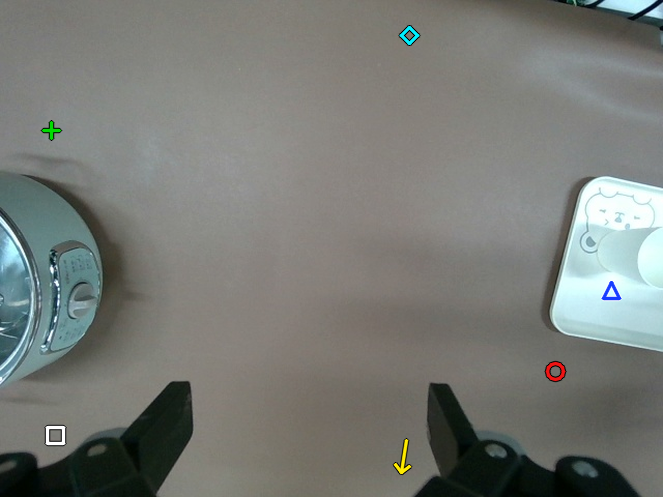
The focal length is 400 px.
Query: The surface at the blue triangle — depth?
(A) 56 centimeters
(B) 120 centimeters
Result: (A) 56 centimeters
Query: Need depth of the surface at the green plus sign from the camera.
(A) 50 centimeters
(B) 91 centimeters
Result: (A) 50 centimeters
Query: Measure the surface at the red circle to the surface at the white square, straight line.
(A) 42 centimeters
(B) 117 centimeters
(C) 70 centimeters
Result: (C) 70 centimeters
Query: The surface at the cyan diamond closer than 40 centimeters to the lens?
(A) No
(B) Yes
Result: (A) No
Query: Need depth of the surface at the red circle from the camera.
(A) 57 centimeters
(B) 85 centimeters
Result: (A) 57 centimeters
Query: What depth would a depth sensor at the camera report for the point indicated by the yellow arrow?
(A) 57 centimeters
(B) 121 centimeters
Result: (A) 57 centimeters
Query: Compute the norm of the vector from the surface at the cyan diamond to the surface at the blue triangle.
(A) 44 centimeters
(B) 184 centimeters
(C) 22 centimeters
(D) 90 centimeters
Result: (A) 44 centimeters
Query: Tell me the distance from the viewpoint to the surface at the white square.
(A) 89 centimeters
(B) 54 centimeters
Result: (B) 54 centimeters
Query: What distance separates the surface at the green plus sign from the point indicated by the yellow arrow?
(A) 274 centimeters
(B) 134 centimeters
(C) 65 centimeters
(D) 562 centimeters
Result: (C) 65 centimeters
